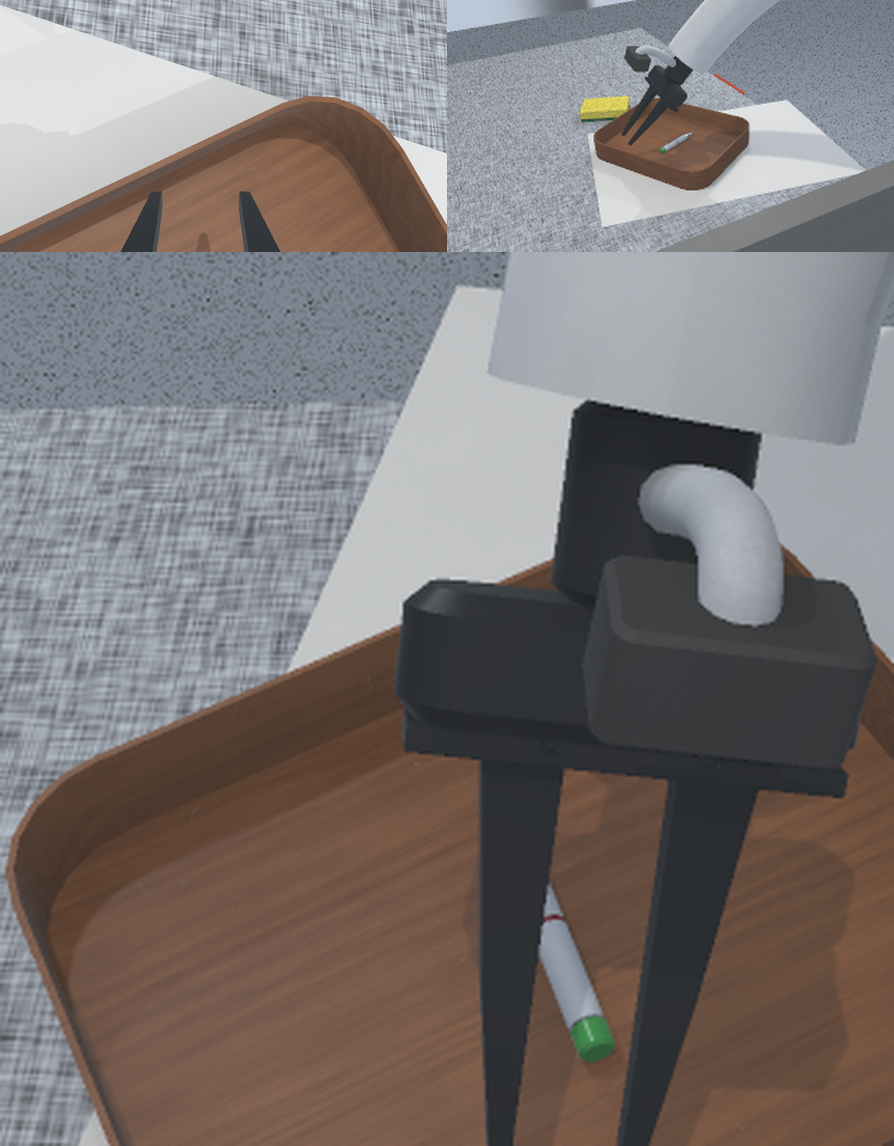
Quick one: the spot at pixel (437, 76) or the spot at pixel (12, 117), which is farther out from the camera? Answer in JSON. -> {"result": "spot at pixel (437, 76)"}
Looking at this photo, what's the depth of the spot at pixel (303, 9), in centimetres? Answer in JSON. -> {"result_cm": 24.4}
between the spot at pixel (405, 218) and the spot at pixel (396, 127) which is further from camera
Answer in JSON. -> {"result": "spot at pixel (396, 127)"}
